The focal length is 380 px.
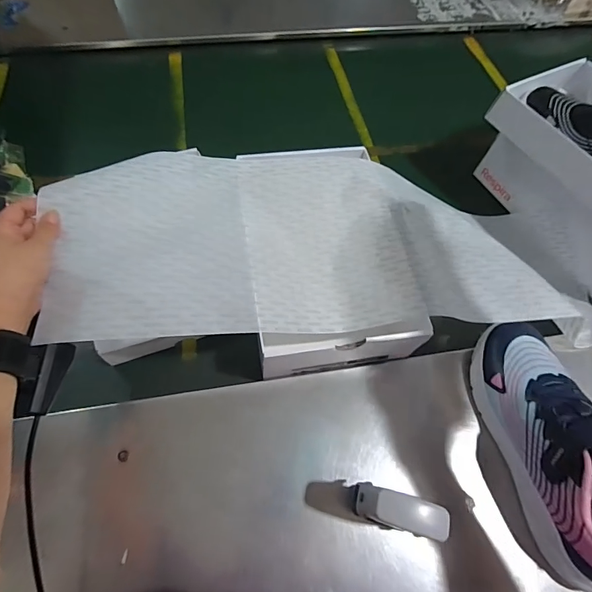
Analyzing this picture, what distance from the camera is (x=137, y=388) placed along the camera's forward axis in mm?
508

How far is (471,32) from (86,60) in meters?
0.938

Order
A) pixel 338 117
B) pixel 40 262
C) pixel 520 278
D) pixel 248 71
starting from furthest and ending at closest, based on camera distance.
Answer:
pixel 338 117, pixel 248 71, pixel 520 278, pixel 40 262

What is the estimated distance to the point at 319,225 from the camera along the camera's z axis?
0.509 metres

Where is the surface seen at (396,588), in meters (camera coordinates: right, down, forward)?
(0.099, 0.290, 0.402)

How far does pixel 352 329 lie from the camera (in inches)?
18.54

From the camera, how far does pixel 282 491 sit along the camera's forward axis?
439mm

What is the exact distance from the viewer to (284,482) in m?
0.442

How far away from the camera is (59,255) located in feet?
1.216

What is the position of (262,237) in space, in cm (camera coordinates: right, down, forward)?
(-4.3, -7.6, 48.3)

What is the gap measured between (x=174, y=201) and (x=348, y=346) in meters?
0.269

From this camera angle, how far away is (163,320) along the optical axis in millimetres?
385

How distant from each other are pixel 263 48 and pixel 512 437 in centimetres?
95.0

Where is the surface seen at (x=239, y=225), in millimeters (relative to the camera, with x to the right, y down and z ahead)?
(-72, -90, 478)

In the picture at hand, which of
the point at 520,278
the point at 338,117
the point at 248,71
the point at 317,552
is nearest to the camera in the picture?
the point at 317,552

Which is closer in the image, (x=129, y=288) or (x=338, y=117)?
(x=129, y=288)

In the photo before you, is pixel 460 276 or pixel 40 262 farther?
pixel 460 276

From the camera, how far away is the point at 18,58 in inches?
30.24

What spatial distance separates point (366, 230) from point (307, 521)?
0.345 meters

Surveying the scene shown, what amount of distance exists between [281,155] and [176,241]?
0.207 meters

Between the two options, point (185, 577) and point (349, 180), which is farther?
point (349, 180)

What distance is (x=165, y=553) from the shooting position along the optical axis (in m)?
0.423

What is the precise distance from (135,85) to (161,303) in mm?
777
